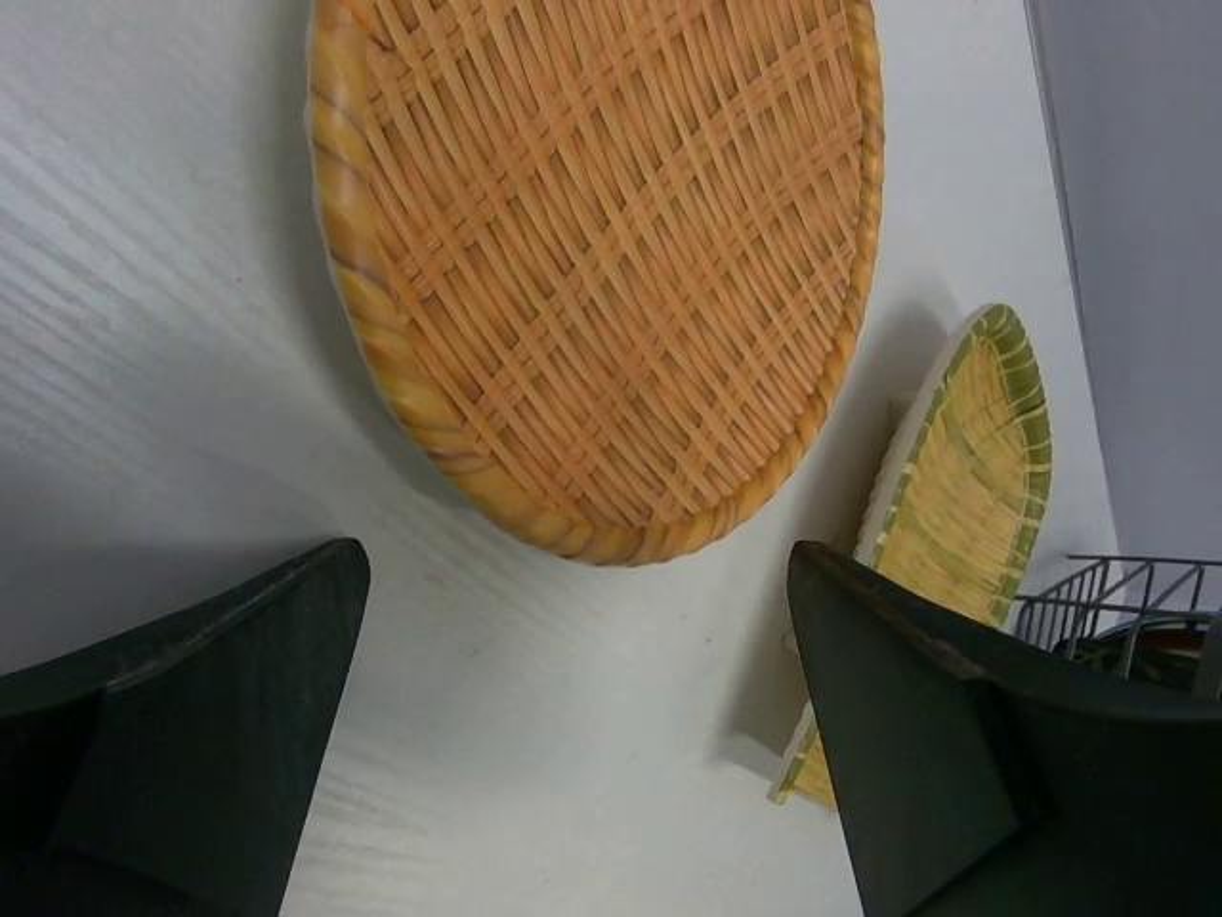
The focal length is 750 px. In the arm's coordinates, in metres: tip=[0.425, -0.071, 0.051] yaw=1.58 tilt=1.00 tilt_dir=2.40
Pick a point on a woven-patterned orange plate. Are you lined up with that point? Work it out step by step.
Woven-patterned orange plate: at (594, 268)
Spot straight below the gripper: (548, 546)
Offset right in the picture ≈ 0.026 m
Offset up in the picture ≈ 0.057 m
Picture right, in the arm's axes = (cos(yaw), sin(yaw)) = (cos(1.58), sin(1.58)) = (-0.009, 1.000)
Picture up, in the arm's axes = (-sin(yaw), cos(yaw)) = (-1.000, -0.009)
Move = offset right × picture right + offset up × picture up = 0.026 × (-0.009, 1.000) + 0.057 × (-1.000, -0.009) = (-0.057, 0.025) m
New position = tip + move = (0.425, -0.071) + (-0.057, 0.025) = (0.368, -0.046) m
Distance to move = √((-0.057)² + 0.025²) = 0.062 m
Lined up (within 0.02 m)? 0.062 ≥ 0.02, so no
